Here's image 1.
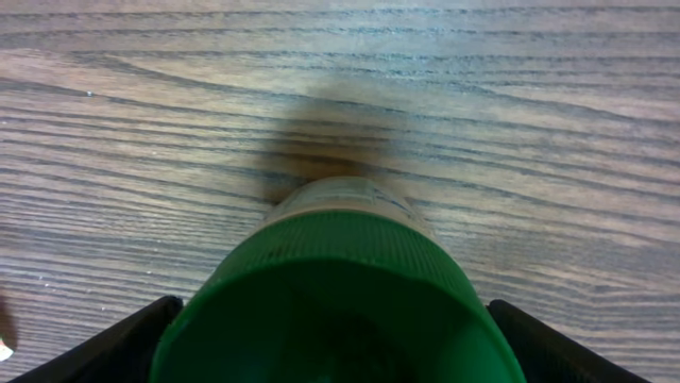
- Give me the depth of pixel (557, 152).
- approx. 128 mm
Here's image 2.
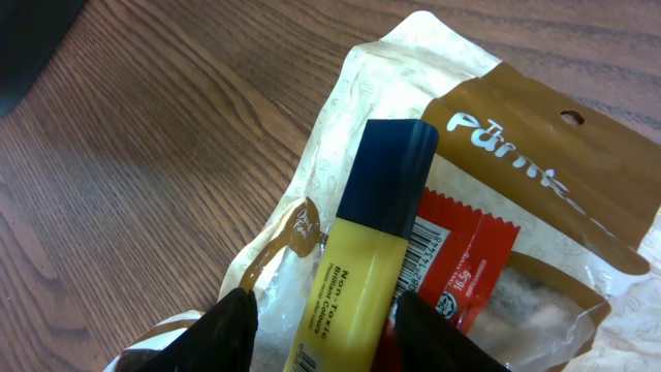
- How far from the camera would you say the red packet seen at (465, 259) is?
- approx. 95 mm
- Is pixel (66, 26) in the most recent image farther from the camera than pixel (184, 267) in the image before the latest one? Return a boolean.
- true
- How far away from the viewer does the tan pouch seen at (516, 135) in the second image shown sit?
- approx. 110 mm
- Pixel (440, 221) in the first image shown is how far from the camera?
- approx. 135 mm
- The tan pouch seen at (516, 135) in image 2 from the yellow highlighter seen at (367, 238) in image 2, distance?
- approx. 62 mm
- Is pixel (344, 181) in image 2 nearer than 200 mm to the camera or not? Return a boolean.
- true
